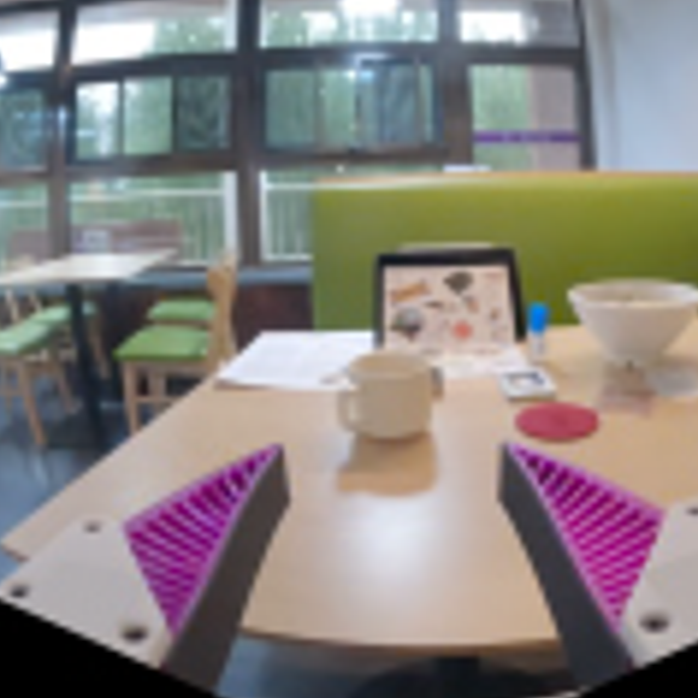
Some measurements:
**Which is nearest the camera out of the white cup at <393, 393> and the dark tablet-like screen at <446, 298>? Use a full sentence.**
Weighing the white cup at <393, 393> against the dark tablet-like screen at <446, 298> for camera distance, the nearer is the white cup.

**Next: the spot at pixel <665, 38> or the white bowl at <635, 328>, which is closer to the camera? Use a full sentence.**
Comparing the spot at pixel <665, 38> with the white bowl at <635, 328>, the nearer to the camera is the white bowl at <635, 328>.

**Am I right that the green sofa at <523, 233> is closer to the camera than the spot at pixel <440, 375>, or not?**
no

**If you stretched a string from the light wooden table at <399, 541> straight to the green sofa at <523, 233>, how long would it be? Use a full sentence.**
Measured in 3D, the distance from the light wooden table at <399, 541> to the green sofa at <523, 233> is 117.1 cm.

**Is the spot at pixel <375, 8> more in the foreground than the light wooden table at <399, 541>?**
no

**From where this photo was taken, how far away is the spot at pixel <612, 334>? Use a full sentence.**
The scene depth at the spot at pixel <612, 334> is 61.6 cm.

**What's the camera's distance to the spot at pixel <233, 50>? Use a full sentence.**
Seen from the camera, the spot at pixel <233, 50> lies at a depth of 258.1 cm.

